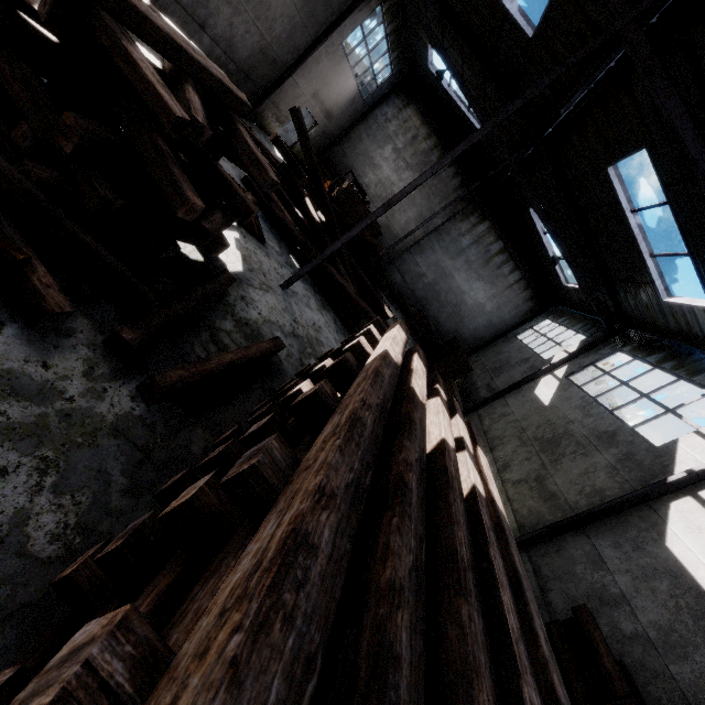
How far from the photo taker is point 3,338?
2.59 m

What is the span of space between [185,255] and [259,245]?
9.74 feet

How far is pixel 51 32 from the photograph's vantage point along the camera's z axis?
3926 millimetres

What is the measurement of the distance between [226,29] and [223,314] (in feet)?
36.5

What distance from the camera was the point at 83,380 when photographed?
2.91m

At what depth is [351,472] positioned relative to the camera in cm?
153

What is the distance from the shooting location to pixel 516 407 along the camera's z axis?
13867mm

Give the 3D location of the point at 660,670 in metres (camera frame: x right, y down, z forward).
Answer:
(4.40, 4.54, 5.04)

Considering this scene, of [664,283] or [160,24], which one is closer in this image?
[160,24]

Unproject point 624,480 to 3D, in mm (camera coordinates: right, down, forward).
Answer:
(6217, 2938, 8070)

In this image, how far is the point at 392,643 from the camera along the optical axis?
1133mm

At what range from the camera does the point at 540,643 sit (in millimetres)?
2395

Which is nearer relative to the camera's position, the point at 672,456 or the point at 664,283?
the point at 672,456

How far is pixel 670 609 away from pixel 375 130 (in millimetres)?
23618

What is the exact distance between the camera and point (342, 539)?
47.7 inches

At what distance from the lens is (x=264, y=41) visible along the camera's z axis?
12.1 meters

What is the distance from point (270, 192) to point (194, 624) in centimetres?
519

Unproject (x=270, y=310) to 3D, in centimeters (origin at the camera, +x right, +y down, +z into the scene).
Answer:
(-154, -80, 662)

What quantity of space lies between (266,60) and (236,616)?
16753 millimetres

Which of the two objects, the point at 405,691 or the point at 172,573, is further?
the point at 172,573

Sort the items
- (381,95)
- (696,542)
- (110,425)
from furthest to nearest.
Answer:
(381,95) > (696,542) > (110,425)

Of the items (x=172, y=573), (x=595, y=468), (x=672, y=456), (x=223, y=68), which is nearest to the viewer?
(x=172, y=573)

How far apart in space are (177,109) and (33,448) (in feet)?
10.7
